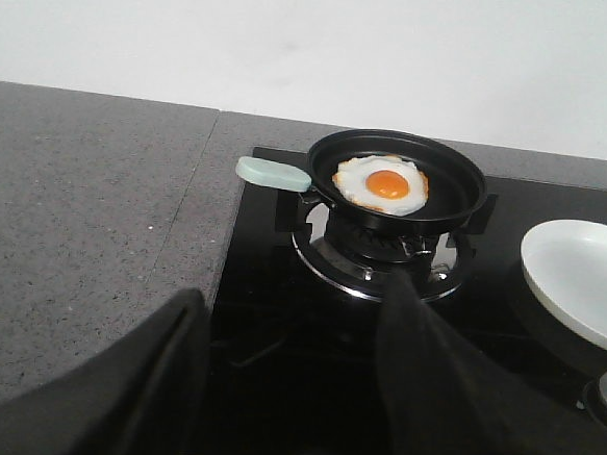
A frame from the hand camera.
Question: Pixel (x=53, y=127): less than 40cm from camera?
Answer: Nope.

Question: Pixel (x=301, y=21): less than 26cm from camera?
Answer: Nope.

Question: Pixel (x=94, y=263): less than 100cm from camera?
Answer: Yep.

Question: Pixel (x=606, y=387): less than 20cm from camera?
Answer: Nope.

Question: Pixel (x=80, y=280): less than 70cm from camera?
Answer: Yep.

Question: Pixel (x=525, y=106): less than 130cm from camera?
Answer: Yep.

